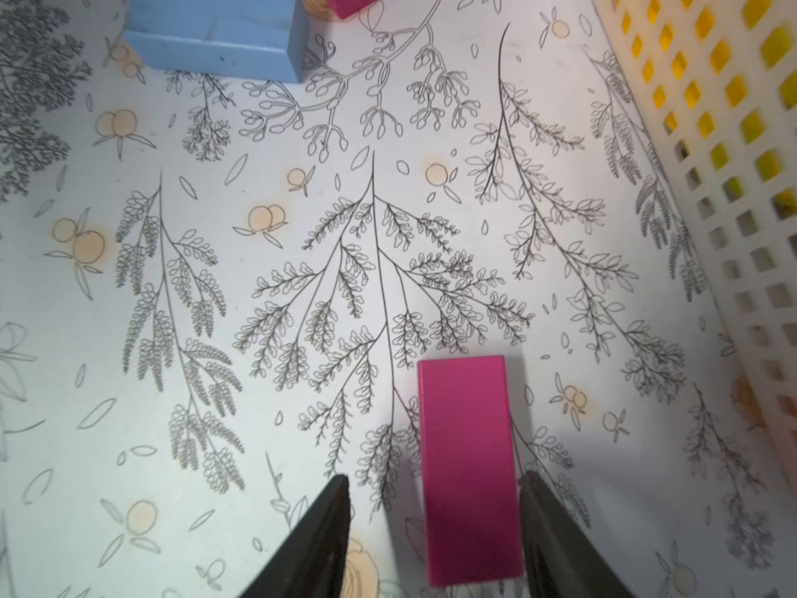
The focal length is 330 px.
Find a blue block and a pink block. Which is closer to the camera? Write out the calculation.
Blue block: at (235, 38), depth ≈ 12.9 cm
Pink block: at (474, 551), depth ≈ 10.1 cm
Depths: 10.1 < 12.9
Closer to the camera: pink block
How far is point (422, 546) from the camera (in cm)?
11.3
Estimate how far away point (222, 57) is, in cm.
13.3
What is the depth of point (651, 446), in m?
0.123
